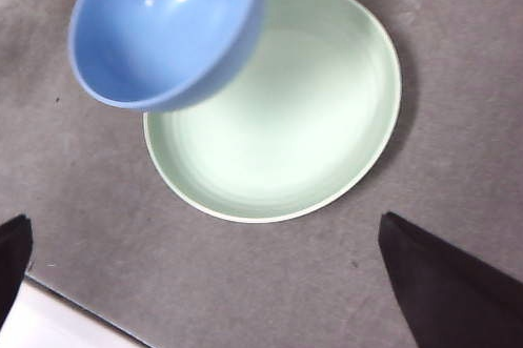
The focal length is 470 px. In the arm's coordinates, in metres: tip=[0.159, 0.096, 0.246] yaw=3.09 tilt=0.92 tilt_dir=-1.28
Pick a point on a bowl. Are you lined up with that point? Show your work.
Bowl: at (166, 23)
Where the gripper would land if lowered straight down: (347, 310)
Gap right in the picture ≈ -0.088 m
Gap up in the picture ≈ 0.186 m
Picture right, in the arm's axes = (cos(yaw), sin(yaw)) = (cos(3.09), sin(3.09)) = (-0.999, 0.052)
Picture up, in the arm's axes = (-sin(yaw), cos(yaw)) = (-0.052, -0.999)
Move = gap right * picture right + gap up * picture up = -0.088 * (-0.999, 0.052) + 0.186 * (-0.052, -0.999) = (0.078, -0.190) m
New position = tip + move = (0.159, 0.096) + (0.078, -0.190) = (0.237, -0.094) m
Distance to move = sqrt(0.078^2 + (-0.190)^2) = 0.205 m
Lined up (within 0.02 m)? 0.205 >= 0.02, so no
